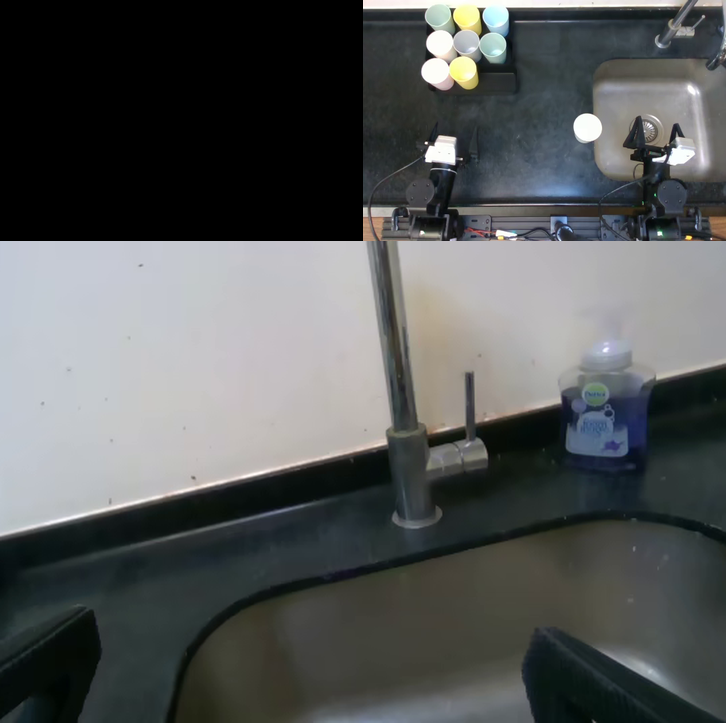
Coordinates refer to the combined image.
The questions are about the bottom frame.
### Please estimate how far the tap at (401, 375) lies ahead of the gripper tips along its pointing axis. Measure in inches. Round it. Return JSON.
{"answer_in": 11}

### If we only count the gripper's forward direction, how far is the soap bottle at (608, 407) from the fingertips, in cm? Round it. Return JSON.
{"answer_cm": 31}

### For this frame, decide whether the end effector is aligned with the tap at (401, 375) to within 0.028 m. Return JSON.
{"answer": false}

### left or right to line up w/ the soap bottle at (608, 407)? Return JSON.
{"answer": "right"}

